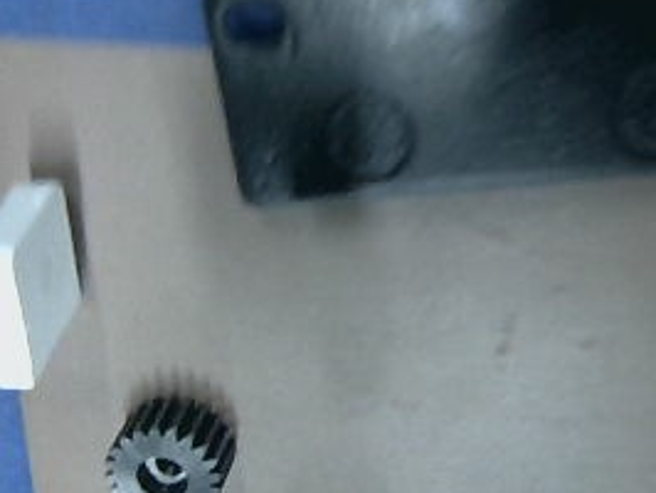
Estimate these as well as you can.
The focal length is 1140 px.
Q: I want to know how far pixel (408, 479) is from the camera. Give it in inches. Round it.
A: around 10 inches
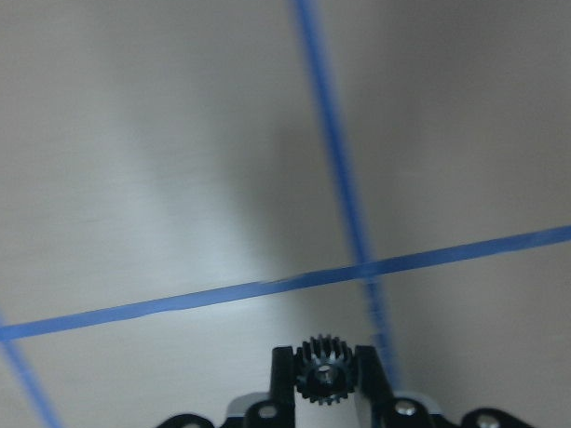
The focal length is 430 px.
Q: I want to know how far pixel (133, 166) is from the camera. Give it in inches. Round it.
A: around 10 inches
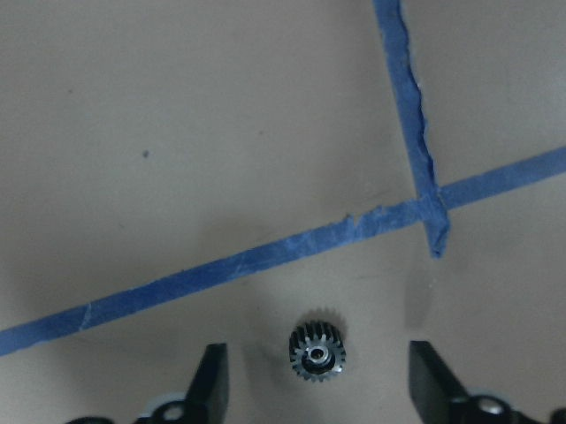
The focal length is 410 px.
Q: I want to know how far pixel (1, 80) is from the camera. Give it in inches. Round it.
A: around 5 inches
